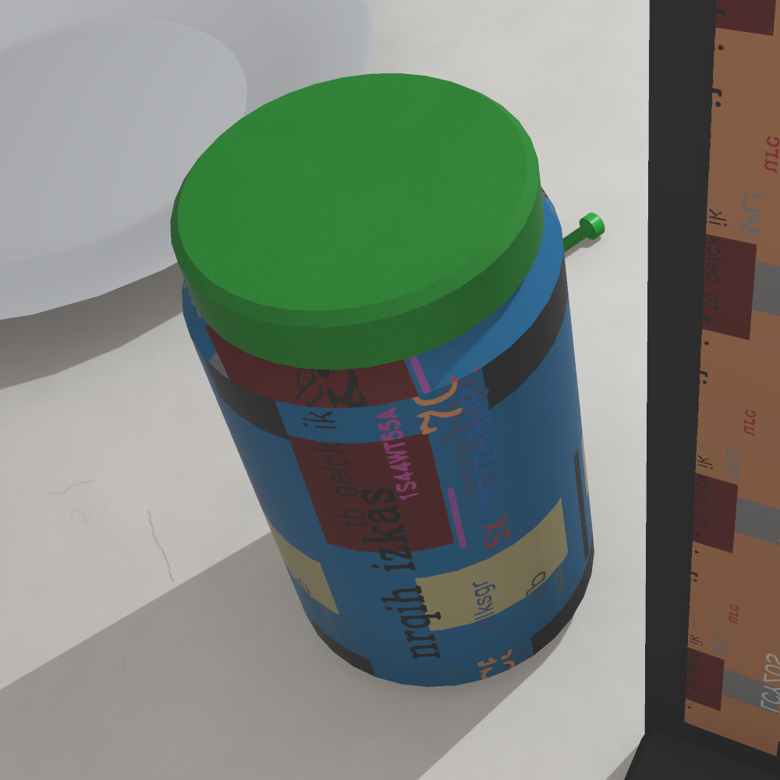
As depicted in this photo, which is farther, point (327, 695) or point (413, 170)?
point (327, 695)

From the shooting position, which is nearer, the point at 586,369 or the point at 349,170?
the point at 349,170

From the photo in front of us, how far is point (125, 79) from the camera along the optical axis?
0.508 meters

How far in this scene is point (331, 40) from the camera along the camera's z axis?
47.7 cm

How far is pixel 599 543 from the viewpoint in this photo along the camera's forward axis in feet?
1.121

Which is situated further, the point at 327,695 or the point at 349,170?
the point at 327,695

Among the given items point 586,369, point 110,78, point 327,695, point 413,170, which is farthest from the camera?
point 110,78

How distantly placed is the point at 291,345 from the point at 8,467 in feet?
0.616

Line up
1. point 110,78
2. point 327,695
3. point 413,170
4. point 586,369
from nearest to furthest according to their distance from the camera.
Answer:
1. point 413,170
2. point 327,695
3. point 586,369
4. point 110,78

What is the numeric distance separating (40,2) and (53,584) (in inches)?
11.15

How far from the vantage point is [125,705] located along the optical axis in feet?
1.097

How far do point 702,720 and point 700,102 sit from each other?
0.490 feet

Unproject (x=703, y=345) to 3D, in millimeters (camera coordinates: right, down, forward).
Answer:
(49, -7, 209)

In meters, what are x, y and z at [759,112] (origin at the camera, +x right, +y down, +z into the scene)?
(0.049, -0.036, 0.176)

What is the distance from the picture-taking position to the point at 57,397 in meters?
0.409

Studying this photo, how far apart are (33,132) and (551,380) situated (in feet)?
0.983

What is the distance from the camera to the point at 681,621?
26.2cm

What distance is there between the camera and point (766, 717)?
0.269 m

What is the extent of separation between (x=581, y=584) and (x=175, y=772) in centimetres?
10.7

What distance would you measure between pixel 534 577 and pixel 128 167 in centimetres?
24.6

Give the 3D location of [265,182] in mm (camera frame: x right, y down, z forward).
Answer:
(-24, -39, 254)

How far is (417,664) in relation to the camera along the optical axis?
0.309 meters

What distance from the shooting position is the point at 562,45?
48.1cm
